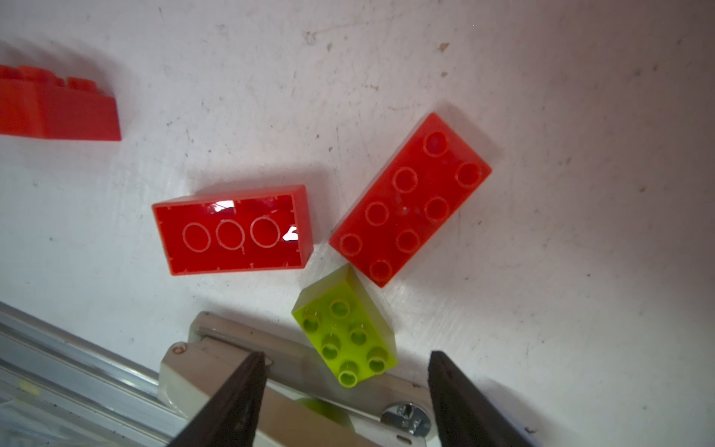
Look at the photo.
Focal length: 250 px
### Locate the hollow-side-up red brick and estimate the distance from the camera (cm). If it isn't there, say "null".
column 231, row 231, 10.9 centimetres

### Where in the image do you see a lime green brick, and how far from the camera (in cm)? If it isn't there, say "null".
column 345, row 328, 11.7 centimetres

